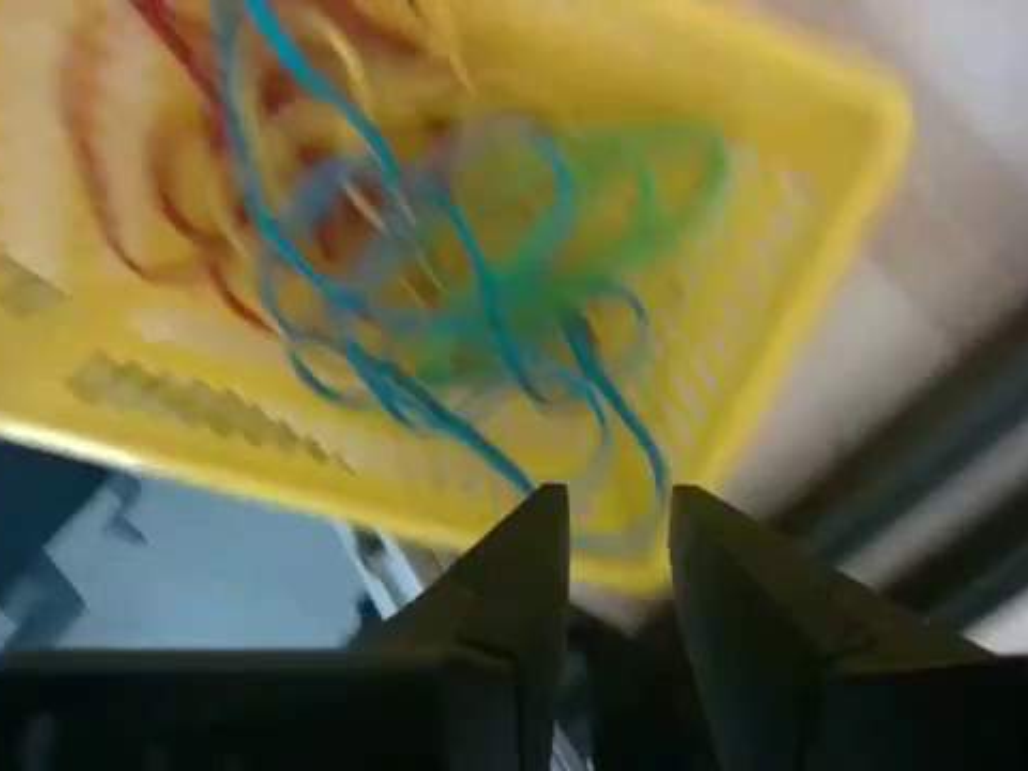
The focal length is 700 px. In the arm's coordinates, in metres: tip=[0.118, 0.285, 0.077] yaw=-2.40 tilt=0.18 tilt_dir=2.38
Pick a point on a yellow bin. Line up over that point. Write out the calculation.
Yellow bin: pixel (93, 365)
Where the gripper would land: (596, 302)
Error right in the picture ≈ -0.112 m
Error up in the picture ≈ -0.001 m
Picture right, in the arm's axes = (cos(yaw), sin(yaw)) = (cos(-2.40), sin(-2.40)) = (-0.737, -0.675)
Picture up, in the arm's axes = (-sin(yaw), cos(yaw)) = (0.675, -0.737)
Move = error right × picture right + error up × picture up = -0.112 × (-0.737, -0.675) + (-0.001) × (0.675, -0.737) = (0.082, 0.076) m
New position = tip + move = (0.118, 0.285) + (0.082, 0.076) = (0.200, 0.361) m
Length of the move = √(0.082² + 0.076²) = 0.112 m
Lined up to begin with (within 0.02 m)? 0.112 ≥ 0.02, so no
